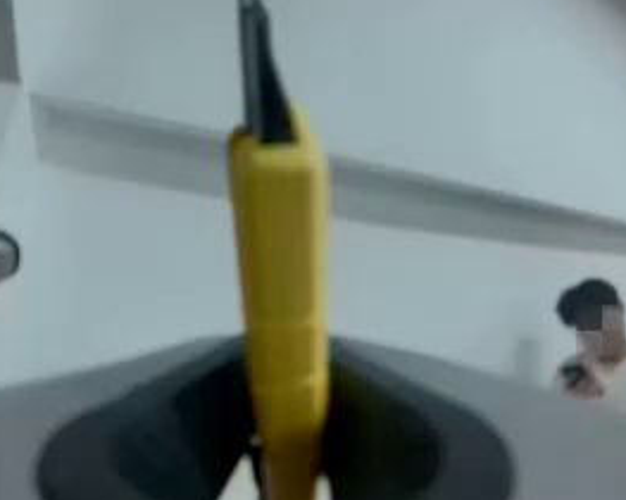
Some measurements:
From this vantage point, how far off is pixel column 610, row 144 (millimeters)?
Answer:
1364 mm
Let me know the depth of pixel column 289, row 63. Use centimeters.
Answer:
81.1 cm
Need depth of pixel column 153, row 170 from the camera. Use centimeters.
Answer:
87.2 cm
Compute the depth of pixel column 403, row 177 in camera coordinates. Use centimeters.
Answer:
108.3 cm
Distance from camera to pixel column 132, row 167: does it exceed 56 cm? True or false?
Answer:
True
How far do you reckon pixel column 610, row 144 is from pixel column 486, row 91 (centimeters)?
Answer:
85.0 cm
